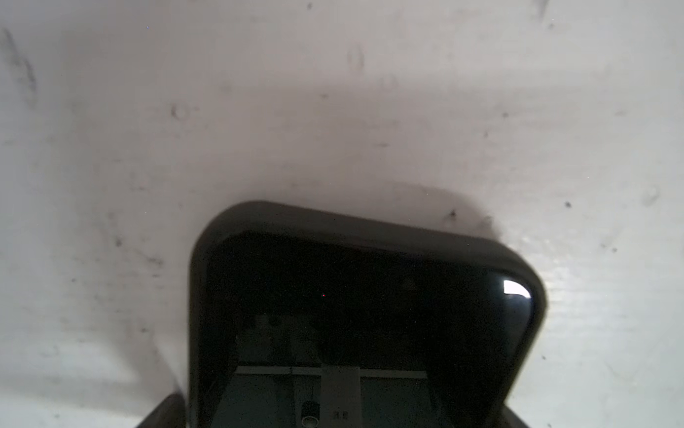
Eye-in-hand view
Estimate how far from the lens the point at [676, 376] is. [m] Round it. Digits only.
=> 0.08
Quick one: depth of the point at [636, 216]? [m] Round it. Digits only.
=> 0.06
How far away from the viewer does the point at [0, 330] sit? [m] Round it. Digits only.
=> 0.07
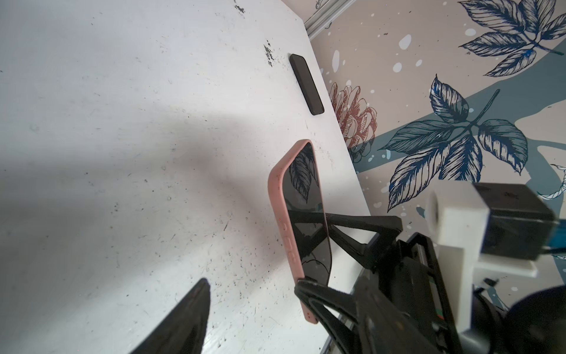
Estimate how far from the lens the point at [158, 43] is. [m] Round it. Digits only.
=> 0.23
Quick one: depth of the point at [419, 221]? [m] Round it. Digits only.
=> 0.59
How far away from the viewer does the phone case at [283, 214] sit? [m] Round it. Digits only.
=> 0.13
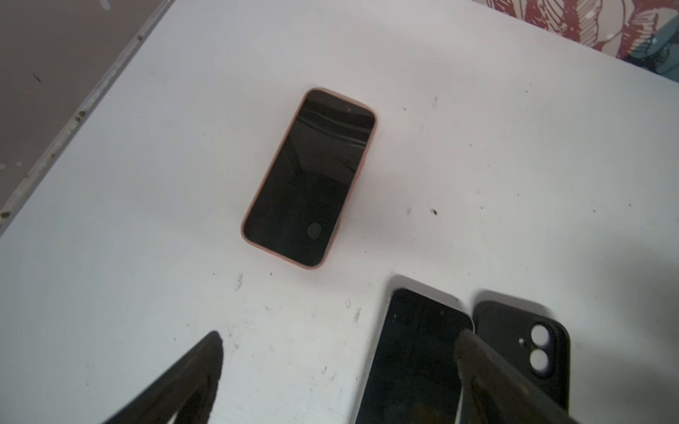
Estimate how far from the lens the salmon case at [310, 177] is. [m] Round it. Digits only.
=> 0.21
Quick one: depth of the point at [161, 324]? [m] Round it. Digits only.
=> 0.18
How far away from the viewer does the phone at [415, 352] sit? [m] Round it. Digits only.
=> 0.18
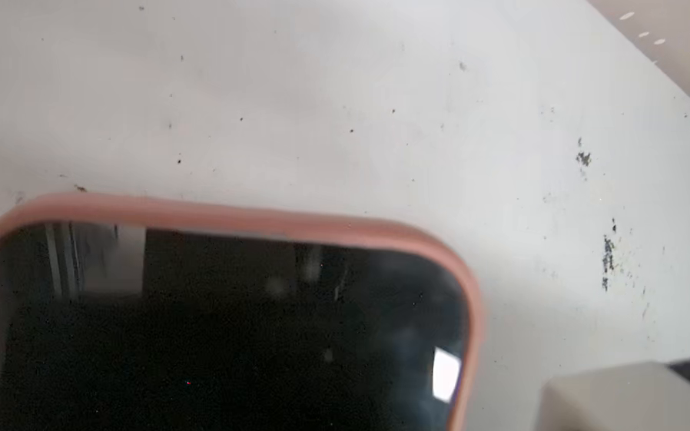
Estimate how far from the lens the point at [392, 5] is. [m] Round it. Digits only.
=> 0.34
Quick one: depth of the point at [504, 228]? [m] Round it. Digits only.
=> 0.42
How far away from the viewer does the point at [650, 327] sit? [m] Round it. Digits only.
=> 0.63
